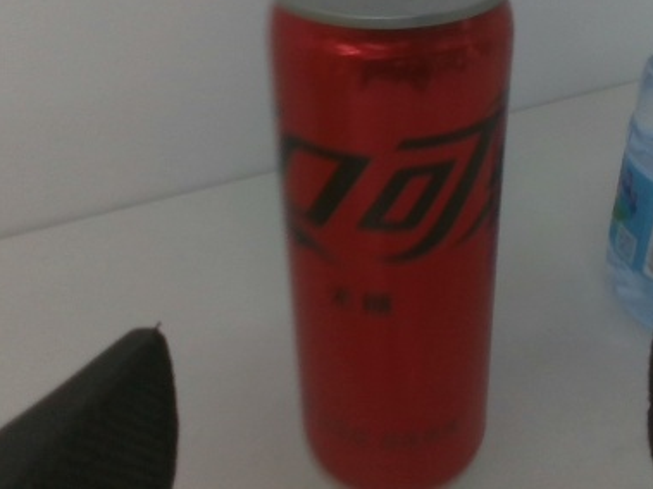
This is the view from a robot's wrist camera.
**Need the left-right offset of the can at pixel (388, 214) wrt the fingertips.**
Left 0.003 meters

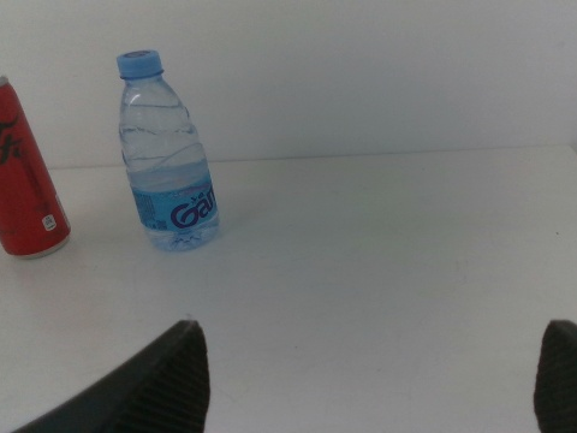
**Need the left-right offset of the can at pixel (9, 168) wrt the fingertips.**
Left 0.280 meters

